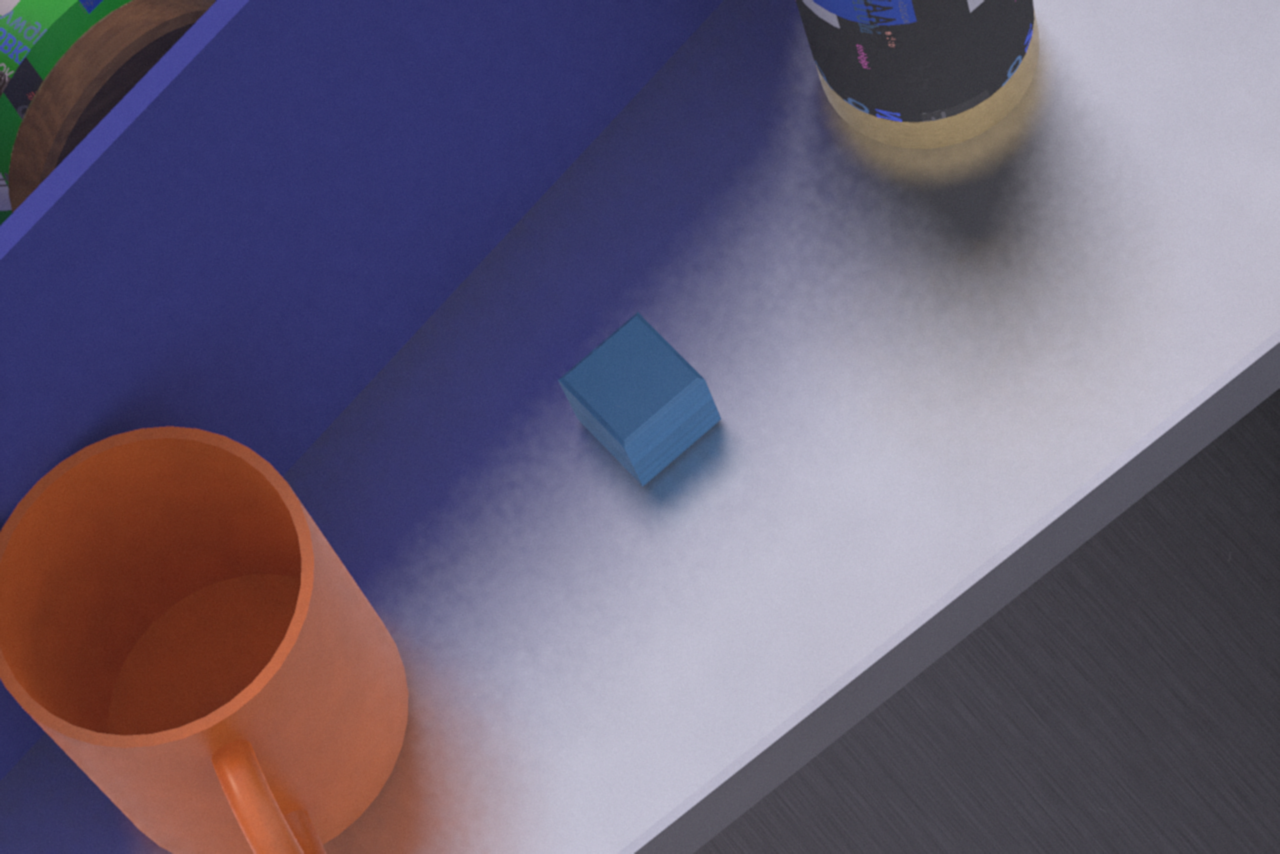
The cube @ [640, 399] has a depth from the camera of 101 centimeters.
The spot at [196, 821] has a depth from the camera of 97 centimeters.
The spot at [211, 108] has a depth from the camera of 92 centimeters.
The spot at [550, 198] has a depth from the camera of 107 centimeters.
